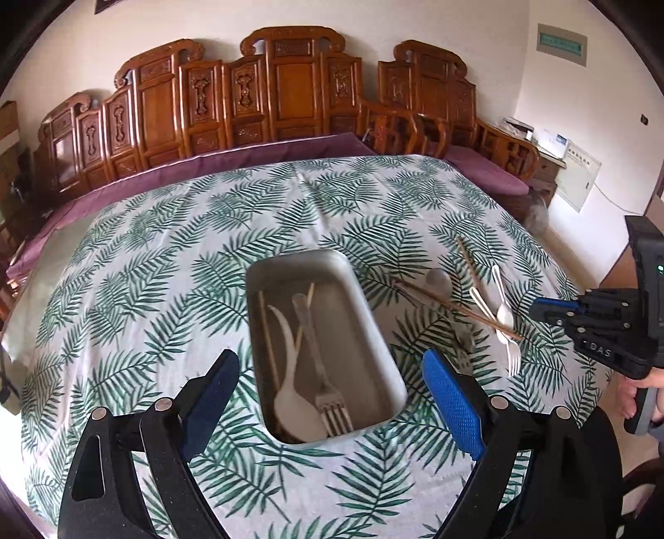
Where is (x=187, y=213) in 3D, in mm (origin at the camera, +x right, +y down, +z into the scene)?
(-303, -145, 463)

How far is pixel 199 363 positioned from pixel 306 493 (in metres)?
0.185

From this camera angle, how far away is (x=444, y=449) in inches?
7.99

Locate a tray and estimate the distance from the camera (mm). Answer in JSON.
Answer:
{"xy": [376, 332], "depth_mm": 245}

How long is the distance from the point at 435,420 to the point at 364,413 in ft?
0.257

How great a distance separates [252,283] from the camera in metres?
0.292

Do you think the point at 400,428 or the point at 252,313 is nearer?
the point at 400,428

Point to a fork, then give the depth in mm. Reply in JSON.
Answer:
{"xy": [328, 398], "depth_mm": 241}

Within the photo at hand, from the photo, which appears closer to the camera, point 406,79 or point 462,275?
point 462,275

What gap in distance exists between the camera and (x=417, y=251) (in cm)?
40.5

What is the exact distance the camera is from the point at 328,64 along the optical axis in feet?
3.069

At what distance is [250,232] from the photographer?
0.421 m

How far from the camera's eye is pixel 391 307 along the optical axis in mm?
326

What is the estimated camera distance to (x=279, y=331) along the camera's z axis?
0.292m

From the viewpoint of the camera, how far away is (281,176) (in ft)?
1.887

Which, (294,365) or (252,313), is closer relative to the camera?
(294,365)

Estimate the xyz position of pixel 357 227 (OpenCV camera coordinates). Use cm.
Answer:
(4.5, -9.6, 44.0)

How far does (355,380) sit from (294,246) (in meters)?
0.229

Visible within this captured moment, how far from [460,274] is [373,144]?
0.925 meters

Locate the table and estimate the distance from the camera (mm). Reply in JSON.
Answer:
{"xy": [137, 257], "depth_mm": 373}
